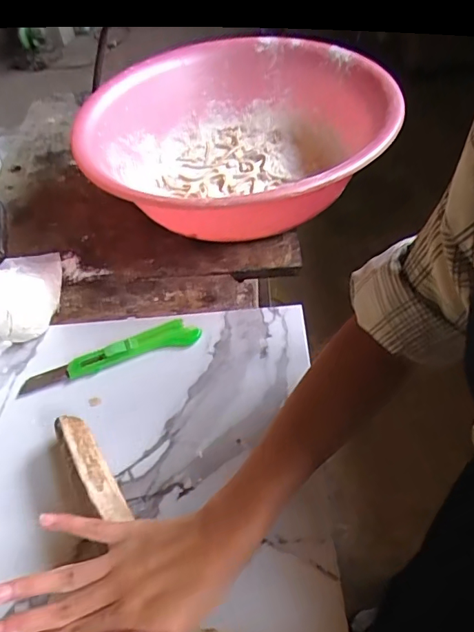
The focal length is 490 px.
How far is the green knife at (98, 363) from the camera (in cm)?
51.9
